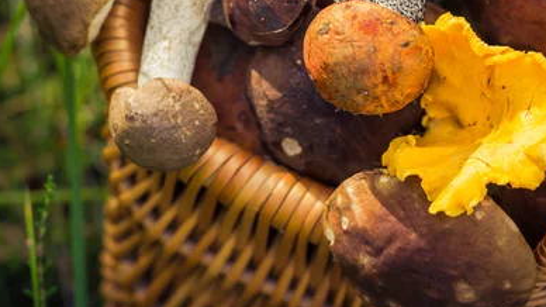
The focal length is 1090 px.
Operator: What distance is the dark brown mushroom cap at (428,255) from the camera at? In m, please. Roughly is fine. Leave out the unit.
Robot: 0.31
